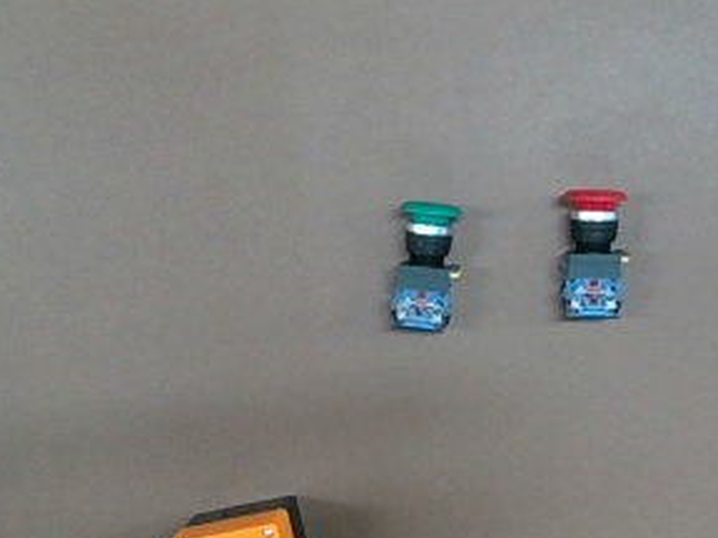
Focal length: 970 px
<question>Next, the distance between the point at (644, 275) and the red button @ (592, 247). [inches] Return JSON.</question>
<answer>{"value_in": 1.7}</answer>
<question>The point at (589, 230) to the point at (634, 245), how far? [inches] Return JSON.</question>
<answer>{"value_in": 1.6}</answer>
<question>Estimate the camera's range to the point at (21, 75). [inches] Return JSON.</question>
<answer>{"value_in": 25.5}</answer>
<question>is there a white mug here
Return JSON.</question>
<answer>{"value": false}</answer>
